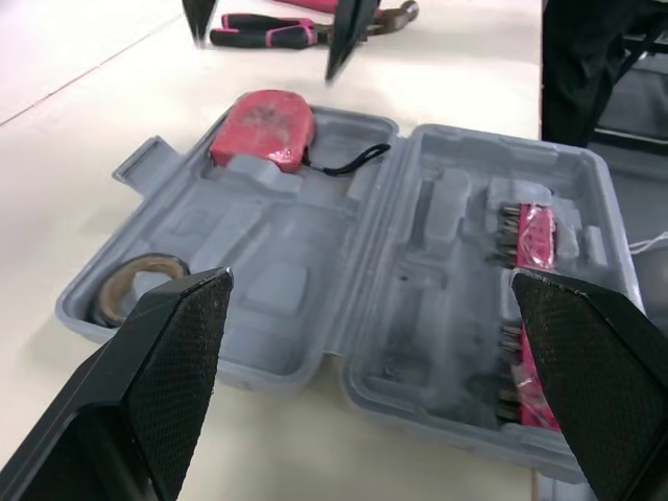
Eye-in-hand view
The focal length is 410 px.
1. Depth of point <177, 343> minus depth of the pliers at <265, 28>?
-0.354 m
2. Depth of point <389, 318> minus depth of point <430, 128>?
-0.086 m
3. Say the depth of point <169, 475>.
0.067 m
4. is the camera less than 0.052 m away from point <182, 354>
no
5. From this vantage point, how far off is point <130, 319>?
0.069 m
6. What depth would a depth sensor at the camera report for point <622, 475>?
0.064 m
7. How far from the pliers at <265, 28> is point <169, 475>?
0.449 m
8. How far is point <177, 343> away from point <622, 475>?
0.075 m
